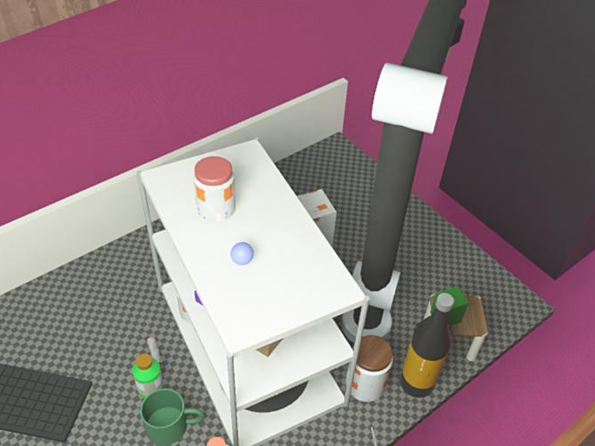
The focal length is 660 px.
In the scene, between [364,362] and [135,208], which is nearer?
[364,362]

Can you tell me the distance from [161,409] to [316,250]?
0.488 meters

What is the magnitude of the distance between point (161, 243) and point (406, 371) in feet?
1.883

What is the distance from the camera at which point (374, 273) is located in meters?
1.303

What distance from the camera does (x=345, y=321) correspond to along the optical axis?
1475mm

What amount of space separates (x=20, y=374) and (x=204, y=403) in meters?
0.379

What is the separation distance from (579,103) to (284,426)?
1342 millimetres

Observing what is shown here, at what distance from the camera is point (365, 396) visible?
136.3cm

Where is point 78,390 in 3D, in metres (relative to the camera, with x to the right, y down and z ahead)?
(-0.444, 0.340, 1.366)

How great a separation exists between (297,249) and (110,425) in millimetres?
540

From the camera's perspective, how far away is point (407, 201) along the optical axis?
1141mm

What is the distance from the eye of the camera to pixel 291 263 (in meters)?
1.145

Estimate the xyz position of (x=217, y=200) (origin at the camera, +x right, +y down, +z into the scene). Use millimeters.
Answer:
(-138, -39, 1156)

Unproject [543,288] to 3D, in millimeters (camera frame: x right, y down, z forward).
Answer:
(892, 240, 2368)

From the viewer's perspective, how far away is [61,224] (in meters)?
1.517

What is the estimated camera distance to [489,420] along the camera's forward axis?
2.015 metres

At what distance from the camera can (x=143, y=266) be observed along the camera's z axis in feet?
5.261

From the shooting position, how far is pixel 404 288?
158.7 centimetres

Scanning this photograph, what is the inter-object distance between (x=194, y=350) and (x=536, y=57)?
1.383m
